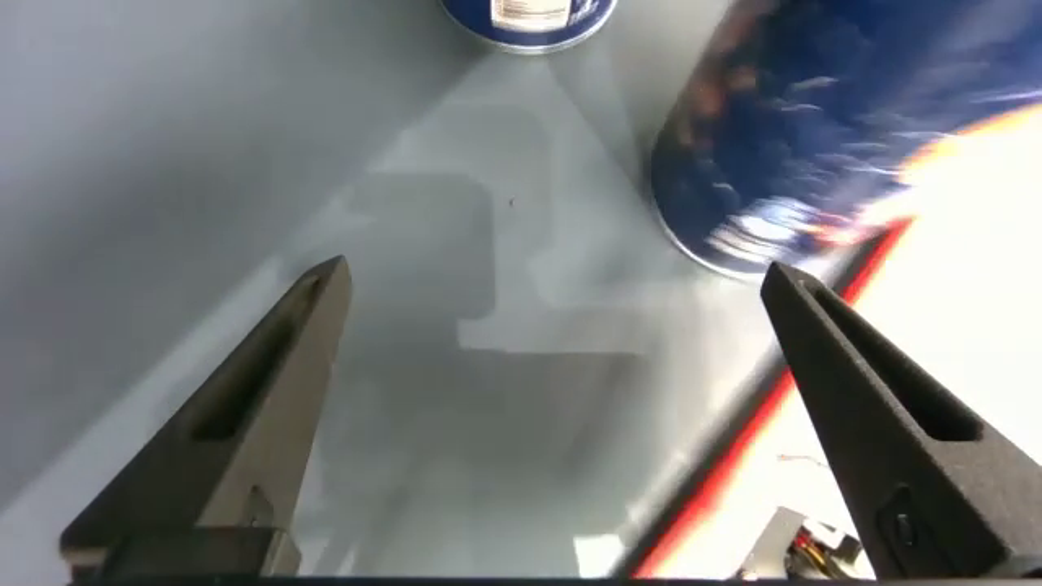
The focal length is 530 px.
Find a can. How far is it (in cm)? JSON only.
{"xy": [529, 26], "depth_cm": 17.5}
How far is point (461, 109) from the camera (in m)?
0.191
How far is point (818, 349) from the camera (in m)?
0.104
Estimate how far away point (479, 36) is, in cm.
18.4
